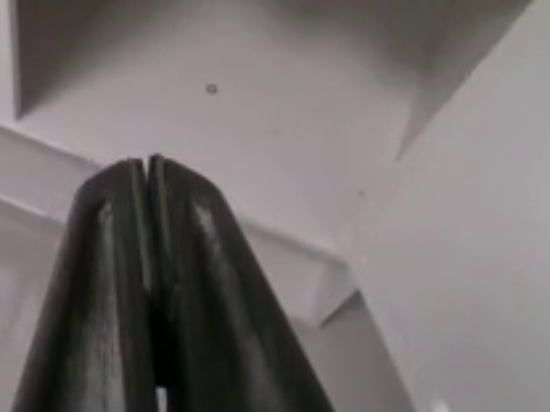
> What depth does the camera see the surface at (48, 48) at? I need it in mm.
Approximately 669 millimeters.
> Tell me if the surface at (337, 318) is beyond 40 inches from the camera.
no
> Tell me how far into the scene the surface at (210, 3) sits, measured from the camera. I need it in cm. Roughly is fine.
It's roughly 71 centimeters from the lens.
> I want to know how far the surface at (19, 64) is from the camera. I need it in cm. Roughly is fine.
Close to 61 centimeters.
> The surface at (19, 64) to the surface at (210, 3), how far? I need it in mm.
Around 176 millimeters.
